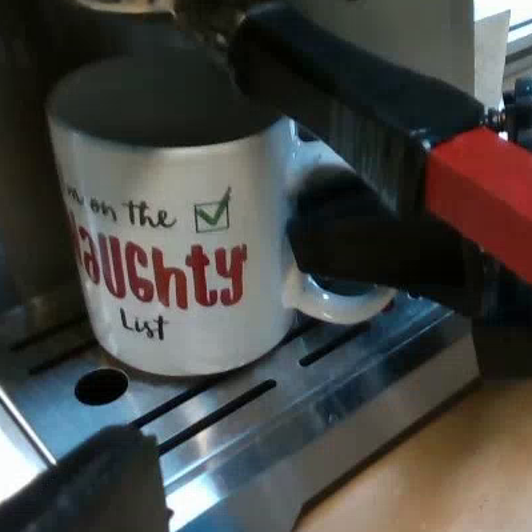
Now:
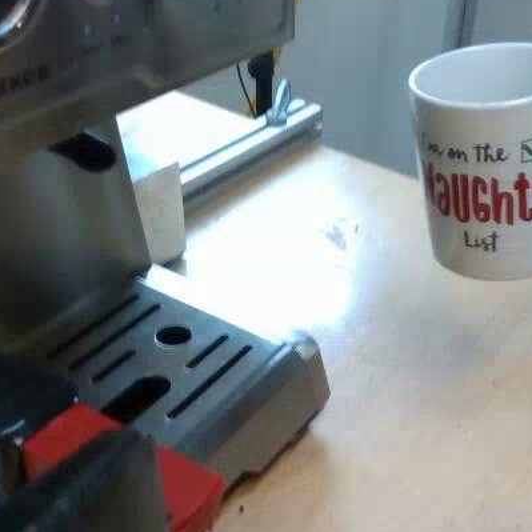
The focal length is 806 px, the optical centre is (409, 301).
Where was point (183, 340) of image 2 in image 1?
hidden
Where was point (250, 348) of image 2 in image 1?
out of view
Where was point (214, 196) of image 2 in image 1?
[530, 64]
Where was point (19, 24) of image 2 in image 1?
out of view
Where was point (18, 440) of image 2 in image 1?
[429, 140]
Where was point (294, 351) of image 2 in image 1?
out of view
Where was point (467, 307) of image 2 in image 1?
out of view
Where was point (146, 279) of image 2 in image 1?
hidden
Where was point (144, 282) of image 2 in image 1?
hidden
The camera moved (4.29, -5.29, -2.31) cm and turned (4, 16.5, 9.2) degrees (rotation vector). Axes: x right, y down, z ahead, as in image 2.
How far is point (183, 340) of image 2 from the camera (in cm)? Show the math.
Match in image 1: hidden, so can't triangulate
Depth by eye ~ 45.4 cm
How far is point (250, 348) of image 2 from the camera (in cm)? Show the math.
Match in image 1: out of view, so can't triangulate
Depth by eye ~ 44.3 cm
